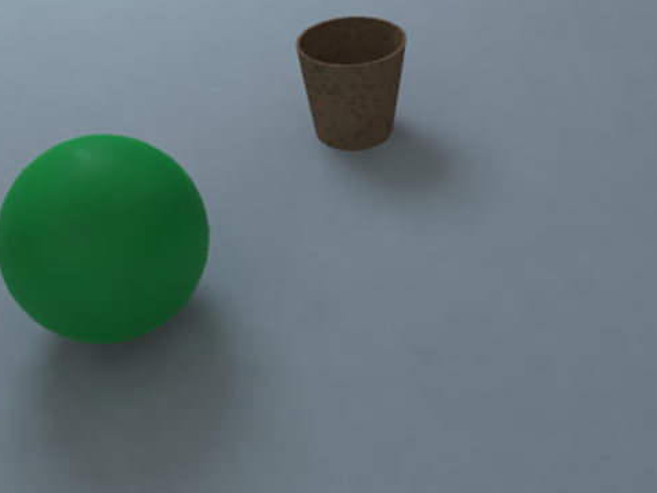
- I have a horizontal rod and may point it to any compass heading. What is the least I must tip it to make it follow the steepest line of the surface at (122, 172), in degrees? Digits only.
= 24
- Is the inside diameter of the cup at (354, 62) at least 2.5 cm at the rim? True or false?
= True
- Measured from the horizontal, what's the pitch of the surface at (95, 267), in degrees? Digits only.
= 64
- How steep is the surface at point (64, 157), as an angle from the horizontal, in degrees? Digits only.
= 9
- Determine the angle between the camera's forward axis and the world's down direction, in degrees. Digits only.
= 48
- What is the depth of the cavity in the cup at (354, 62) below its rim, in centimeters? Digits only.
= 4.0
